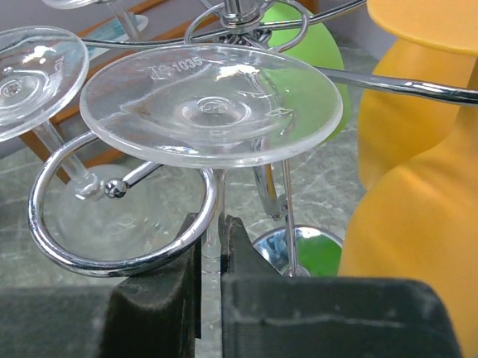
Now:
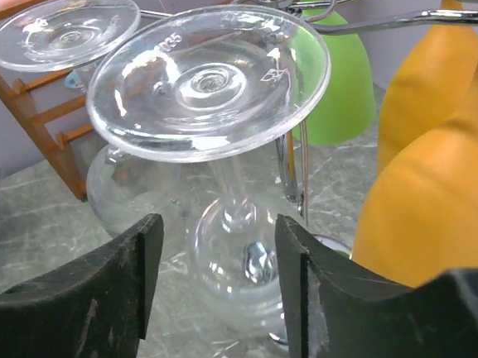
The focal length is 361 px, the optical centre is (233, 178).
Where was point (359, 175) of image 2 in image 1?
[352, 163]
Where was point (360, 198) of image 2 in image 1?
[353, 188]
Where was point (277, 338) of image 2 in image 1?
hidden
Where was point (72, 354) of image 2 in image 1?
on the gripper
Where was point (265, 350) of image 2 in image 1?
hidden
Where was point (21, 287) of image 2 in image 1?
on the gripper
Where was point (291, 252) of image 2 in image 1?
on the gripper
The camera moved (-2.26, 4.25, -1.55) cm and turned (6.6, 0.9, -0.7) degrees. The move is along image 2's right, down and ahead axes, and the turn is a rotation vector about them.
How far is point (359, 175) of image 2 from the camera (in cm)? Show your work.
Same point in image 1: (352, 163)
Lens distortion: small
With the camera's turn undone = (352, 163) rotated by (-6.6, -0.9, 0.7) degrees = (346, 206)
Shift in y = 206 - 175 = 31 px
Pixels from centre = 206 - 178 = 28 px
Depth = (focal length * move down - pixels from centre * move ahead) / shift = (361 * 4.25 - 28 * (-1.55)) / 31 = (1534.25 - (-43.4)) / 31 = 1577.65 / 31 = 50.9 cm
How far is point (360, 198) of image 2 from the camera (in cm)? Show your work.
Same point in image 1: (353, 188)
Lens distortion: small
With the camera's turn undone = (353, 188) rotated by (-6.6, -0.9, 0.7) degrees = (348, 231)
Shift in y = 231 - 198 = 33 px
Pixels from centre = 231 - 178 = 53 px
Depth = (focal length * move down - pixels from centre * move ahead) / shift = (361 * 4.25 - 53 * (-1.55)) / 33 = (1534.25 - (-82.15)) / 33 = 1616.4 / 33 = 49.0 cm
